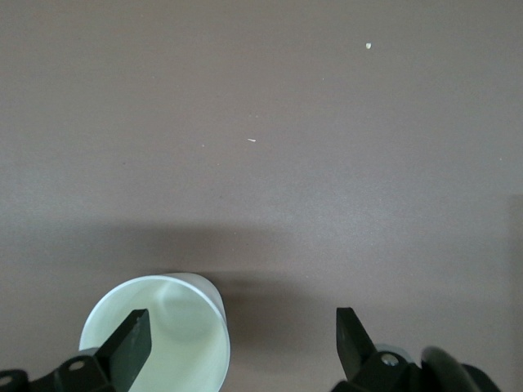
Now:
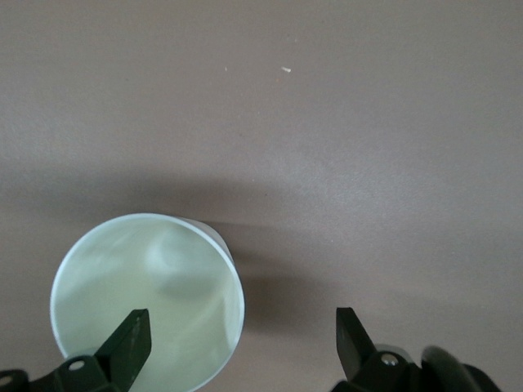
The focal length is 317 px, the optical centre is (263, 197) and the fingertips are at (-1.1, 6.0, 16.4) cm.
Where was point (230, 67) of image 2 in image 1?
[206, 143]
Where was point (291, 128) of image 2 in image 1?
[261, 186]
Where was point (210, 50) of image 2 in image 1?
[188, 131]
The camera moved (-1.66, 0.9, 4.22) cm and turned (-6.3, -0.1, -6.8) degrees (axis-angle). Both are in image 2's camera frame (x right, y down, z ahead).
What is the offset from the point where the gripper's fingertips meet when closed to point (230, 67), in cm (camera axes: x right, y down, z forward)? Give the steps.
Same point in image 1: (206, 143)
Lens distortion: small
With the camera's turn undone = (206, 143) rotated by (6.3, 0.1, 6.8) degrees = (214, 100)
Parallax in y = 100 - 67 = 33 px
Pixels from centre = 100 - 197 = -97 px
Depth = (focal length · move down - pixels from centre · move ahead) / parallax = (317 · 0.9 - (-97) · 4.22) / 33 = (285.3 - (-409.34)) / 33 = 694.64 / 33 = 21.0 cm
Right of the camera = (x - centre x) · depth / focal length = (230 - 263) · 21.0 / 317 = -2.2 cm
Down from the camera = (y - centre y) · depth / focal length = (67 - 197) · 21.0 / 317 = -8.6 cm
Offset = (right, down, depth) - fingertips = (-2.2, -8.6, 21.0) - (-1.1, 6.0, 16.4) = (-1.1, -14.6, 4.6) cm
Between the fingers? no
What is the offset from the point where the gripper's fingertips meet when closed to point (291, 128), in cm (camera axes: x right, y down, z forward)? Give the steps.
Same point in image 1: (261, 186)
Lens distortion: small
With the camera's turn undone = (261, 186) rotated by (6.3, 0.1, 6.8) degrees = (265, 151)
Parallax in x = 265 - 291 = -26 px
Pixels from centre = 265 - 263 = 2 px
Depth = (focal length · move right - pixels from centre · move ahead) / parallax = (317 · (-1.66) - 2 · 4.22) / (-26) = (-526.22 - 8.44) / (-26) = -534.66 / (-26) = 20.6 cm
Right of the camera = (x - centre x) · depth / focal length = (291 - 263) · 20.6 / 317 = 1.8 cm
Down from the camera = (y - centre y) · depth / focal length = (128 - 197) · 20.6 / 317 = -4.5 cm
Offset = (right, down, depth) - fingertips = (1.8, -4.5, 20.6) - (-1.1, 6.0, 16.4) = (2.9, -10.5, 4.2) cm
Between the fingers? no
